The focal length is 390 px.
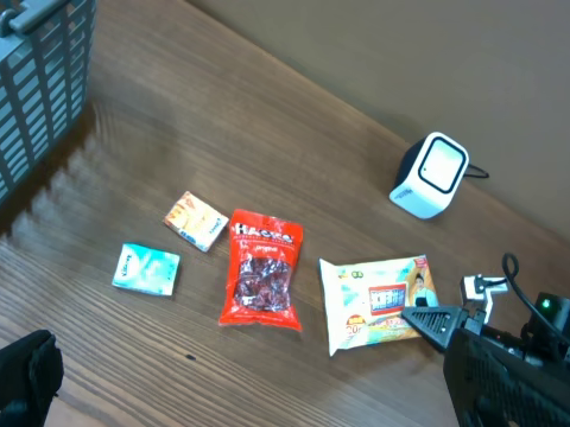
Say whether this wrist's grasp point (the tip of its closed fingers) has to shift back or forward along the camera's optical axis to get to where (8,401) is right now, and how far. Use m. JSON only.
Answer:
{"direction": "back", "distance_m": 0.022}

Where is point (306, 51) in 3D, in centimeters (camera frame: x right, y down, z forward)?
(3.8, -28.8, 68.7)

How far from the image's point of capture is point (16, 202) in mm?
461

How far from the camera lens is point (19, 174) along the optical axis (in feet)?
1.406

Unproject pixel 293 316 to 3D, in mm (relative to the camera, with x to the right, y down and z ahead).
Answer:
(11, 137, 516)

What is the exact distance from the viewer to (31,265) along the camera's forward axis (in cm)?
44.7

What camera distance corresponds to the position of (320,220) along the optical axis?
2.058ft

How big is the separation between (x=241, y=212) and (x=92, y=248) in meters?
0.207

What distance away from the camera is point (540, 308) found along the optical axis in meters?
0.532

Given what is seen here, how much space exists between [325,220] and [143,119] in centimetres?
32.5

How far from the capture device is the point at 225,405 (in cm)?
48.3

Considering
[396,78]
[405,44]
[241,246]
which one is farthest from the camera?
[396,78]

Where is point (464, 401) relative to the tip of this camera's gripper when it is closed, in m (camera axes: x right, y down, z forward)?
(0.050, 0.009, -0.004)

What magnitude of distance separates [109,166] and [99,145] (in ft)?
0.119

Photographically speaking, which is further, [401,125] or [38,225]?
[401,125]

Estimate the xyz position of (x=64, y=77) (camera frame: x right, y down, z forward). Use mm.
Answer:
(-230, -142, 383)

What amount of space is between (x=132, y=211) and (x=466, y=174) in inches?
24.82

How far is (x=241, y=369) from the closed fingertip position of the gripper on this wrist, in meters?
0.447

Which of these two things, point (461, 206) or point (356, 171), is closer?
point (356, 171)

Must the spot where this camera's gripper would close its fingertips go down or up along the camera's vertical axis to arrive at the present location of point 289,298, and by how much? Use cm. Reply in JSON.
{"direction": "down", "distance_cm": 7.9}

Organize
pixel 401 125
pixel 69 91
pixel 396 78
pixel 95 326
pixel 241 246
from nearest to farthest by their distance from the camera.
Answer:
pixel 69 91, pixel 95 326, pixel 241 246, pixel 396 78, pixel 401 125

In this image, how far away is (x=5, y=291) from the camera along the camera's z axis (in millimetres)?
427

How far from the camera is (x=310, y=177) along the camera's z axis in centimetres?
64.8

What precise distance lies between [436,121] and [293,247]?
1.211ft

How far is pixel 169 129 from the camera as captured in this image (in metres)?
0.577

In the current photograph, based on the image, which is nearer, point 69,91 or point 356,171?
point 69,91

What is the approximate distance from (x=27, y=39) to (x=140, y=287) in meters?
0.297
